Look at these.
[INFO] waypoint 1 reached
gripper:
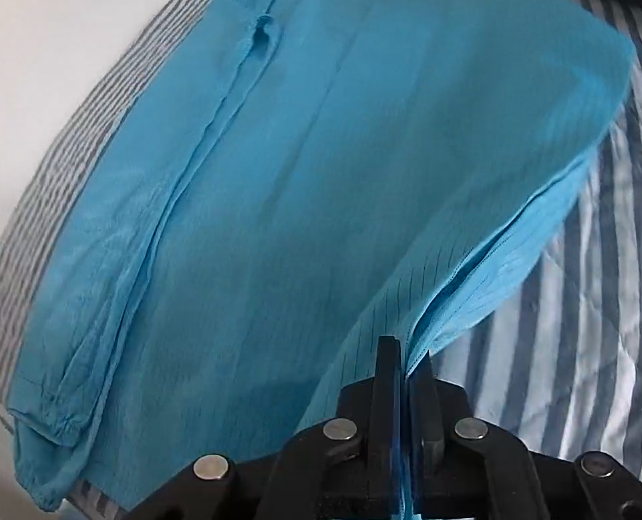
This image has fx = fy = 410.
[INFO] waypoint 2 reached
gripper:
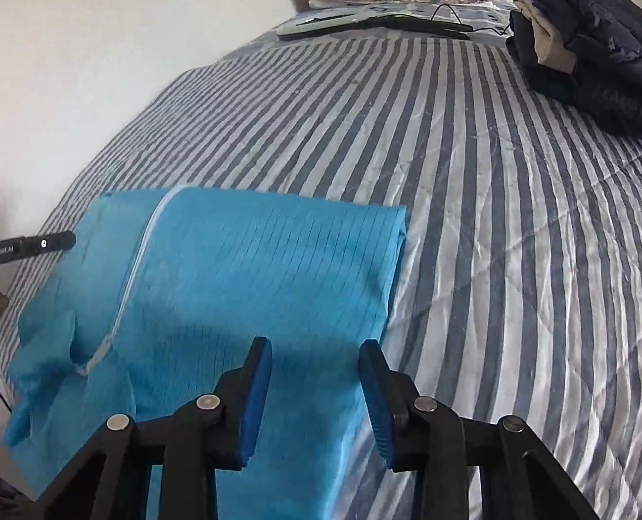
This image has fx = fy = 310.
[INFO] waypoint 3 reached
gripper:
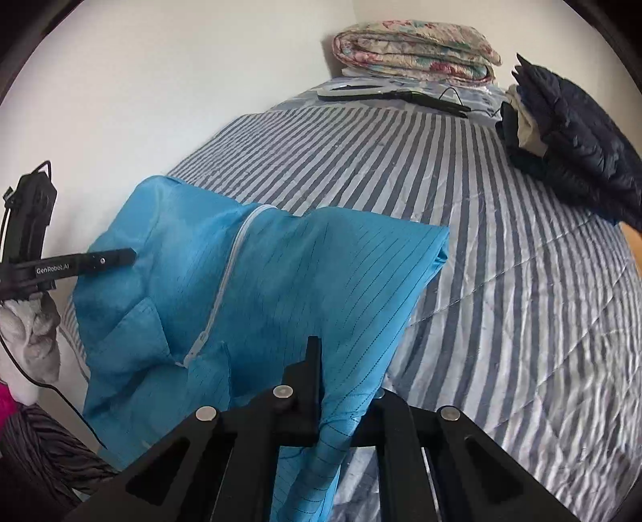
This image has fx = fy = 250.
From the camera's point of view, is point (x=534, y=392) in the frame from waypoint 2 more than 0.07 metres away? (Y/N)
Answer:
Y.
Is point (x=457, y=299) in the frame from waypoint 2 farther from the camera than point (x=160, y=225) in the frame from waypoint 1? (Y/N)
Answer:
N.
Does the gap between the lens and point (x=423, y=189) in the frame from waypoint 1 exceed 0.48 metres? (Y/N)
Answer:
N.
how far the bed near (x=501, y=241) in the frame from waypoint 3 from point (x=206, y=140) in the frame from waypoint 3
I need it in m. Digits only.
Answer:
0.679
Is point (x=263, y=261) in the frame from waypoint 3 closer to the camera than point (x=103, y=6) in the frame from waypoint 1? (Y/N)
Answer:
Y.
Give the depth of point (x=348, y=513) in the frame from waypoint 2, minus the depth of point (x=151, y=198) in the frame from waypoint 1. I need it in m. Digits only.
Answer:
-0.189
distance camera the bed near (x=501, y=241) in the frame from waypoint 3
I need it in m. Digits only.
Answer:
0.260
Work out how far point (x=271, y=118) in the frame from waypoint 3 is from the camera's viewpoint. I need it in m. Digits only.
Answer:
0.592
